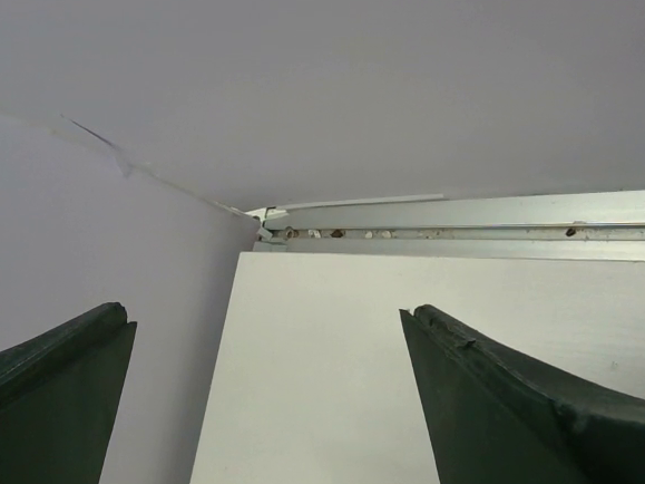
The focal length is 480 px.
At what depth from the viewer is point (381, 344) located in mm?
341

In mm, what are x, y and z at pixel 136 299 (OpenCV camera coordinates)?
(-159, 49, 400)

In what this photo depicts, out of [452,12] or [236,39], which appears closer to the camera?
[452,12]

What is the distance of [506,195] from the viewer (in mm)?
331

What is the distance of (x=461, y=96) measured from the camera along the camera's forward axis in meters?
0.22

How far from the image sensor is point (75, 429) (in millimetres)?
105

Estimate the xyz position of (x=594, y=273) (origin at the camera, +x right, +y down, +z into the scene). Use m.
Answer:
(0.148, 0.018, 0.273)

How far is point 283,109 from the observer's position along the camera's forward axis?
262mm

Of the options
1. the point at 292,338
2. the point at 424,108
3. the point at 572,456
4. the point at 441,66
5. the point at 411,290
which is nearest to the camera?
the point at 572,456

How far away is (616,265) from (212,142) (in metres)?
0.25

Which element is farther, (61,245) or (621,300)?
(61,245)

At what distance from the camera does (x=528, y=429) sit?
77 millimetres

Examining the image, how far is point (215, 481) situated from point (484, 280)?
278 mm

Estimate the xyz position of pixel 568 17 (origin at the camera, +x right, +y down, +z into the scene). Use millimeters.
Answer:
(80, -73, 165)

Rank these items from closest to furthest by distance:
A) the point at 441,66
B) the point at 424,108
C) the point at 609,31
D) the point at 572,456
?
the point at 572,456, the point at 609,31, the point at 441,66, the point at 424,108

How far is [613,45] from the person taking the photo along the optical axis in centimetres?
17.5

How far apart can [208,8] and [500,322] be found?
232 millimetres

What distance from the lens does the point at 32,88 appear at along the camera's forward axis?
0.28 metres

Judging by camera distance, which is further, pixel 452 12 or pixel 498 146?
pixel 498 146

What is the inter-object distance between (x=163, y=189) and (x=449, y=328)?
354 millimetres

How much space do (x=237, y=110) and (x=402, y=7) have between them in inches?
4.87

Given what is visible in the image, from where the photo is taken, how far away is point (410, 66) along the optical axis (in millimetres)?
205

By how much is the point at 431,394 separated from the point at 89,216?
0.33 m
